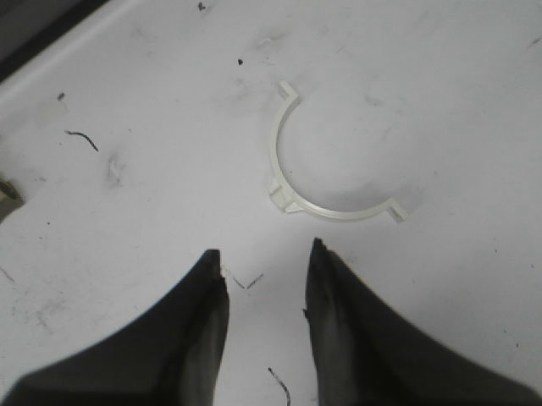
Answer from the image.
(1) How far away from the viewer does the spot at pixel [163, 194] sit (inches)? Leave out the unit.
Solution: 13.7
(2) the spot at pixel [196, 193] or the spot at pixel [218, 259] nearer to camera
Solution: spot at pixel [218, 259]
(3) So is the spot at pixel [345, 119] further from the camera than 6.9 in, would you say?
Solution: Yep.
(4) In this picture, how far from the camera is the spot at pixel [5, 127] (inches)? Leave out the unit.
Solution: 14.4
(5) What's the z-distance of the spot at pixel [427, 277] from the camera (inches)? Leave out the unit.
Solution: 12.8
